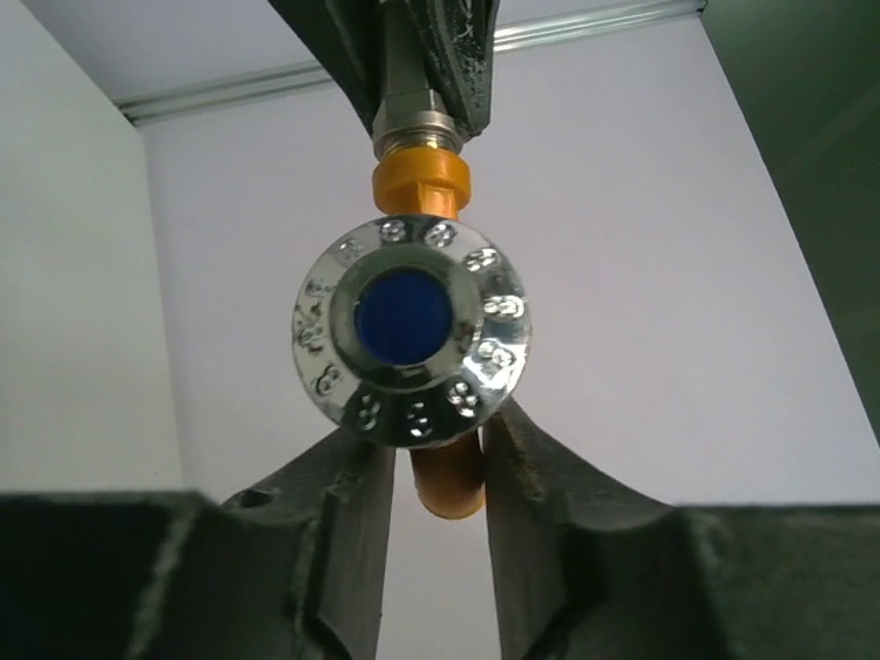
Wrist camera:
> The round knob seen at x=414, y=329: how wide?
The width of the round knob seen at x=414, y=329 is 4.2 cm.
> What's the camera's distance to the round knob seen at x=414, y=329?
The range from the camera to the round knob seen at x=414, y=329 is 9.0 cm.
